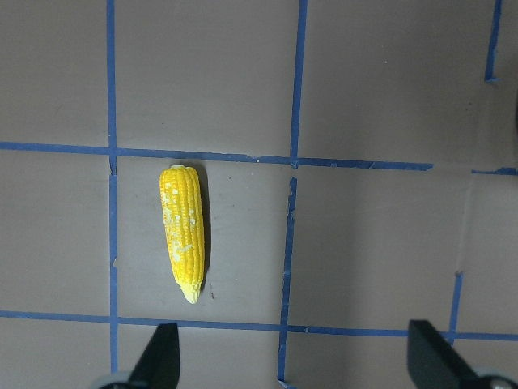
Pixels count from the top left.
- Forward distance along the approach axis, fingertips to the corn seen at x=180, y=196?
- 0.297 m
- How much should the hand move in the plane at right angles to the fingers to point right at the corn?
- Left 0.112 m, then up 0.023 m
